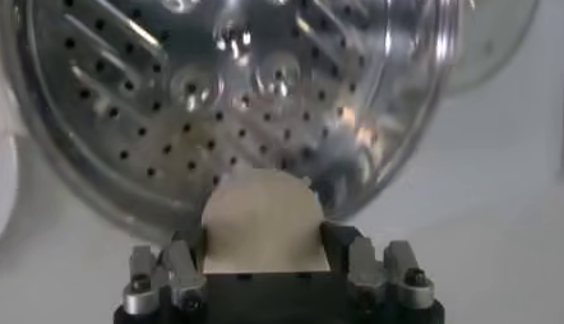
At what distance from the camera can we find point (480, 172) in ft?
2.125

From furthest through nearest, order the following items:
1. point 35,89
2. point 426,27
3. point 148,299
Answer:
point 426,27 > point 35,89 > point 148,299

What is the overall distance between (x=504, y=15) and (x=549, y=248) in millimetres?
315

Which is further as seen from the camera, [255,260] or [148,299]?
[255,260]

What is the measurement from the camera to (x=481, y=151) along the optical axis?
2.088 feet

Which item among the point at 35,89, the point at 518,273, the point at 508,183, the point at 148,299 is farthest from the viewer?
the point at 508,183

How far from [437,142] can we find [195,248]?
487 millimetres

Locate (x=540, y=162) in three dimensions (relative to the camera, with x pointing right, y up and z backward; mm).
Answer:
(406, 0, -689)

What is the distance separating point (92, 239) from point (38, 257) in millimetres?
58

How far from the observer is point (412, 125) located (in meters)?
0.324

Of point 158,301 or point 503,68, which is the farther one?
point 503,68

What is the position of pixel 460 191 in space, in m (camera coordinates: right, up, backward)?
(0.261, -0.043, -0.642)

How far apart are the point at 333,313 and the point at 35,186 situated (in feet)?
1.304

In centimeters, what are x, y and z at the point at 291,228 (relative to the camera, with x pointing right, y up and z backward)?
(0.5, -3.6, -23.3)

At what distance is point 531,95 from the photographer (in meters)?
0.645

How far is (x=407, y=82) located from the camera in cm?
32.9

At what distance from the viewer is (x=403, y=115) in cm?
32.9

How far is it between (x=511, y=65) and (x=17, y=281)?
690 millimetres

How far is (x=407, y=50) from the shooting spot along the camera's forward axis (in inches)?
12.92

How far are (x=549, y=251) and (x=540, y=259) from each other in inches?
0.82

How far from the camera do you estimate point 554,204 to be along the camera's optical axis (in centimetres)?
66.3

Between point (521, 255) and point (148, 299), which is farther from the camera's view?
point (521, 255)

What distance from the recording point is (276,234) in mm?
231
